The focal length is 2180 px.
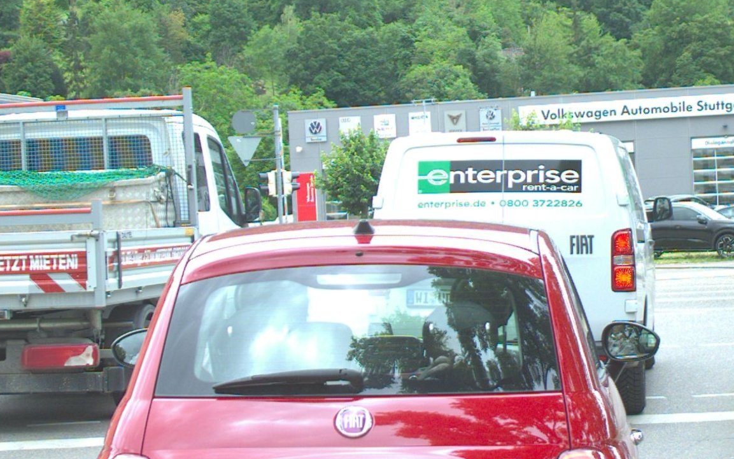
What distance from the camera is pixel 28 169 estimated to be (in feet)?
55.8

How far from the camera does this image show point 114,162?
16.8 metres

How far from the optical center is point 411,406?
7.23m

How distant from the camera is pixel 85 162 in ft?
55.7

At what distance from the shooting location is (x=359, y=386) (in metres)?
6.17

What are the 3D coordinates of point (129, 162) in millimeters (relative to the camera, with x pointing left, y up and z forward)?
(1837, 513, 16921)

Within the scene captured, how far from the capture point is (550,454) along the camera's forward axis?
5.38m

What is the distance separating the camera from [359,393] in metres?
6.03

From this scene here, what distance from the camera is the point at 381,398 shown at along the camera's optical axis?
7106 millimetres

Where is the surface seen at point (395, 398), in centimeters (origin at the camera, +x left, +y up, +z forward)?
(-9, -56, 728)

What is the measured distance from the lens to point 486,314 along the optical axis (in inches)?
243

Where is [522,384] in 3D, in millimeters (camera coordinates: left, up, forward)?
(-421, -418, 5913)
